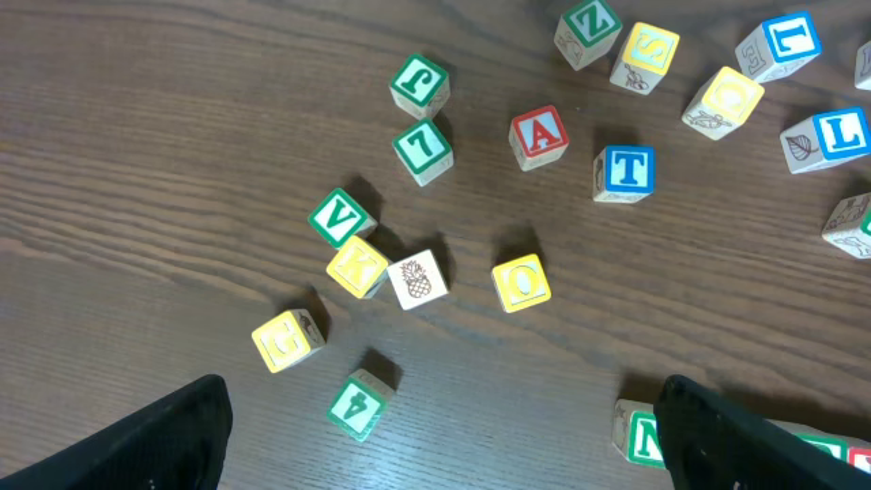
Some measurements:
can u tell if the yellow block at pixel (651, 41) is left or right of gripper
Reply in plain English. -> Right, that's it.
Please estimate how far the yellow-faced cube at pixel (519, 276) lies ahead of the gripper tips along its pointing axis. Reply in plain English. -> Roughly 16.8cm.
side-to-side offset of the blank yellow cube at pixel (289, 339) from fingertips
Reply in plain English. -> Should be 9.5cm left.
Is the gripper currently to the right of the yellow-faced cube at pixel (519, 276), so that it must move left? Write 1 for yes and 0 for no. -> 0
What distance along the pointing axis separates the jaws from the blank yellow cube at pixel (289, 339)? Reply in plain English. -> Still 15.5cm.
